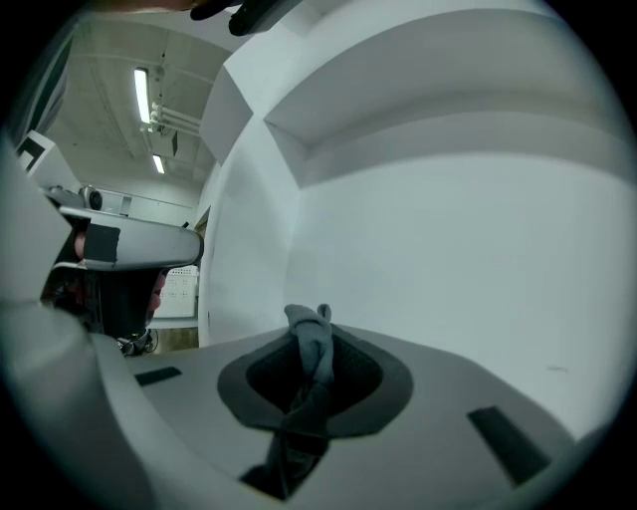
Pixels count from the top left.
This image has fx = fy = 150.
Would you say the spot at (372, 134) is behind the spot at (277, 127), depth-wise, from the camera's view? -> no
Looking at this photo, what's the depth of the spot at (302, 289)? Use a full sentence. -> The camera sees the spot at (302, 289) at a depth of 34.6 centimetres.
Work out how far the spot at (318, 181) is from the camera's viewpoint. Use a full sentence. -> The distance between the lens and the spot at (318, 181) is 34.7 centimetres.
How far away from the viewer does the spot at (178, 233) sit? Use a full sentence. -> The estimated depth of the spot at (178, 233) from the camera is 7.3 centimetres.
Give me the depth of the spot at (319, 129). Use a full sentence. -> The distance between the lens and the spot at (319, 129) is 32.2 centimetres.
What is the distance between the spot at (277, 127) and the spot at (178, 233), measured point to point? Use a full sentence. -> The real-world distance between the spot at (277, 127) and the spot at (178, 233) is approximately 40.7 centimetres.
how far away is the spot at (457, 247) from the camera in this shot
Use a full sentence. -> The camera sees the spot at (457, 247) at a depth of 15.4 centimetres.
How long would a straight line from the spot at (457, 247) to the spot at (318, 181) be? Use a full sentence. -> The distance separating the spot at (457, 247) and the spot at (318, 181) is roughly 31.4 centimetres.
